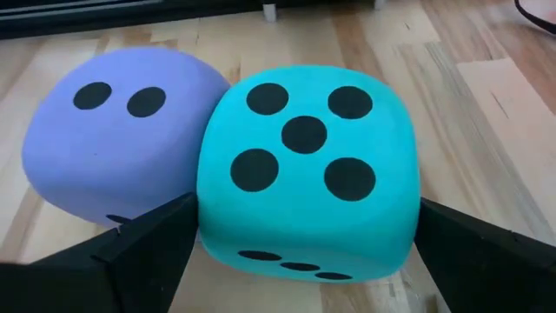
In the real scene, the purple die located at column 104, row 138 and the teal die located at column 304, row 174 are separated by 8 centimeters, point to point.
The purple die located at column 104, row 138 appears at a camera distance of 11 centimeters.
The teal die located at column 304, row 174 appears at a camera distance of 9 centimeters.
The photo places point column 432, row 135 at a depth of 19 centimeters.
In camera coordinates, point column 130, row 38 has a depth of 28 centimeters.
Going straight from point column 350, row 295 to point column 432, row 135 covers 12 centimeters.
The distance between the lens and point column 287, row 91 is 11 centimeters.
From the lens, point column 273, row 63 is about 25 centimeters away.
